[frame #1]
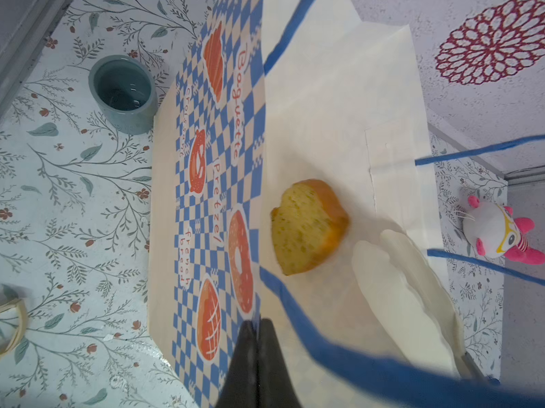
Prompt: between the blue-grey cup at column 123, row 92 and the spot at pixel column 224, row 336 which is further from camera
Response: Comparing the blue-grey cup at column 123, row 92 with the spot at pixel column 224, row 336, the object at greater depth is the blue-grey cup at column 123, row 92.

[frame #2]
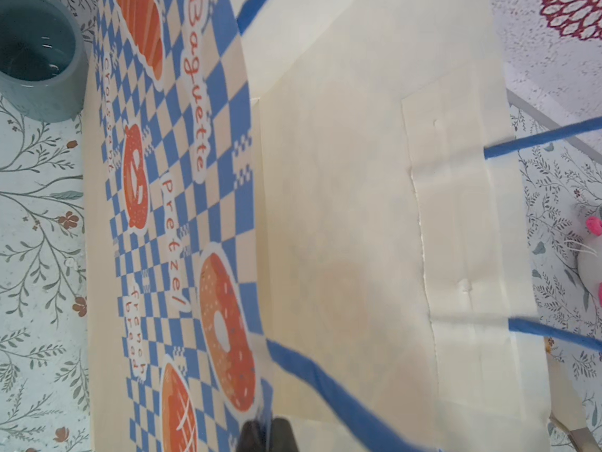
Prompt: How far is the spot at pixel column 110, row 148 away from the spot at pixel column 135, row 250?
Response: The estimated distance from the spot at pixel column 135, row 250 to the spot at pixel column 110, row 148 is 7.0 cm.

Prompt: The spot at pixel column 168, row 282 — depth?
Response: The distance between the lens and the spot at pixel column 168, row 282 is 13.7 cm.

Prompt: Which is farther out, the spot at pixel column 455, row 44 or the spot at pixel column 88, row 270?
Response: Comparing how far the spot at pixel column 455, row 44 and the spot at pixel column 88, row 270 are from the camera, the farther is the spot at pixel column 88, row 270.

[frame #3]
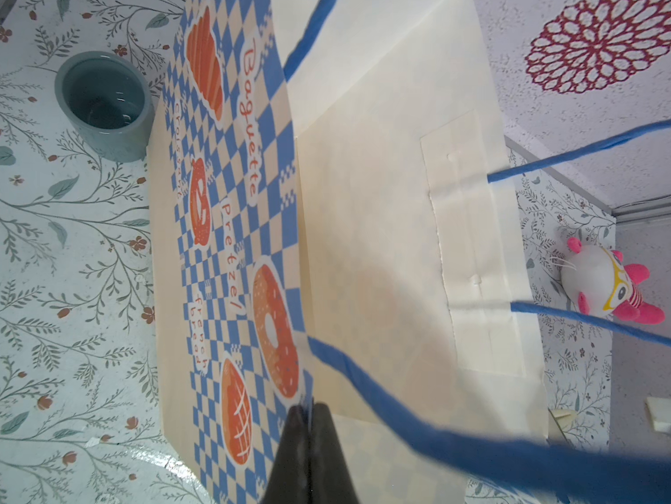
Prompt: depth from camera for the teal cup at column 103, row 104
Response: The camera sees the teal cup at column 103, row 104 at a depth of 31.0 cm.

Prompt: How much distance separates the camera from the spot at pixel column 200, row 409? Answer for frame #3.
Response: Measured from the camera, the spot at pixel column 200, row 409 is 19.2 cm away.

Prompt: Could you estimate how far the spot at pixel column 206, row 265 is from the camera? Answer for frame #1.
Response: Measured from the camera, the spot at pixel column 206, row 265 is 15.3 cm away.

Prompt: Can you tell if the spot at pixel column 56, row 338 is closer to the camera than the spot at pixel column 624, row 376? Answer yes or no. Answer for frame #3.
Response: Yes.

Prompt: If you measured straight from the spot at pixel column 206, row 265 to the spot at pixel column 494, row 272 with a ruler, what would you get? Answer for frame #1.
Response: The spot at pixel column 206, row 265 and the spot at pixel column 494, row 272 are 83.6 cm apart.

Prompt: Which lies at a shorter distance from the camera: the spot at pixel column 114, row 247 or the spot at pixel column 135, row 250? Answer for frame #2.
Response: In the depth comparison of the spot at pixel column 114, row 247 and the spot at pixel column 135, row 250, the closer one is the spot at pixel column 135, row 250.

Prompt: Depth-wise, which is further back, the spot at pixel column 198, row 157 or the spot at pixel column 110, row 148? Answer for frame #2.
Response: Between the spot at pixel column 110, row 148 and the spot at pixel column 198, row 157, the one that lies farther from the camera is the spot at pixel column 110, row 148.

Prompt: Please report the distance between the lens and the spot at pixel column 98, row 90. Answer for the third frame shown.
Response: From the look of it, the spot at pixel column 98, row 90 is 29.3 cm from the camera.

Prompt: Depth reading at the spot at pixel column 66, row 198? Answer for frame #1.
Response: Looking through the camera, the spot at pixel column 66, row 198 is about 30.8 cm away.

